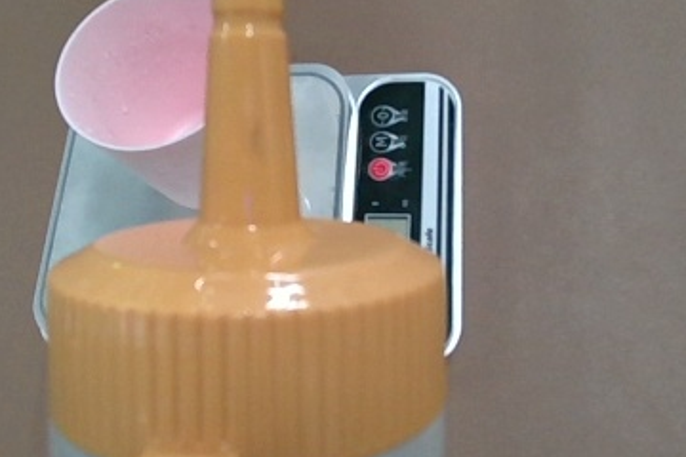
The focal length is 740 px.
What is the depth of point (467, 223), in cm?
36.4
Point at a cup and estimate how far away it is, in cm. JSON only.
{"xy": [134, 59], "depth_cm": 32.2}
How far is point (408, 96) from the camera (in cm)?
37.3
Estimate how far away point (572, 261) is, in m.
0.348
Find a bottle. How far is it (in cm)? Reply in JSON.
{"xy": [248, 368], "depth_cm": 7.5}
